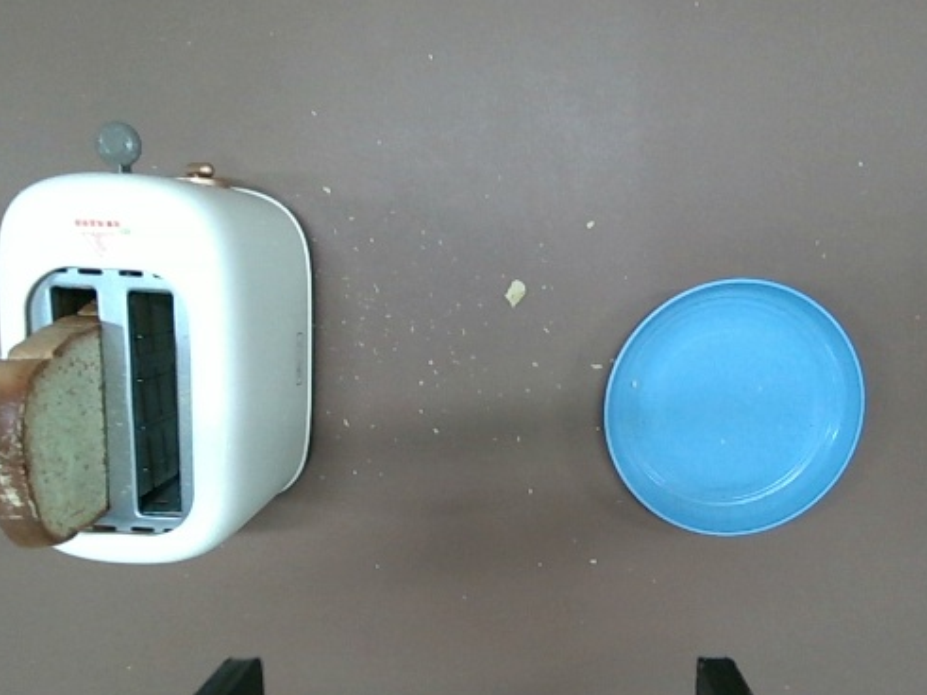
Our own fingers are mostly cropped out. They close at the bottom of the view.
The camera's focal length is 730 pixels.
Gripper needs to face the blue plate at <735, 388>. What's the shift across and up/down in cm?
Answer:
Adjust 17.0 cm right and 3.4 cm up.
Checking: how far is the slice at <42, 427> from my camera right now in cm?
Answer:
The slice at <42, 427> sits about 34.9 cm away.
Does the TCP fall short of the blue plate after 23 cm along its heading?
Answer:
Yes
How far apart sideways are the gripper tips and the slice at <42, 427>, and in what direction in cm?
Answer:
Close to 22.4 cm left.
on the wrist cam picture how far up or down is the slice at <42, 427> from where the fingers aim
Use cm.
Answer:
Move 3.1 cm up.
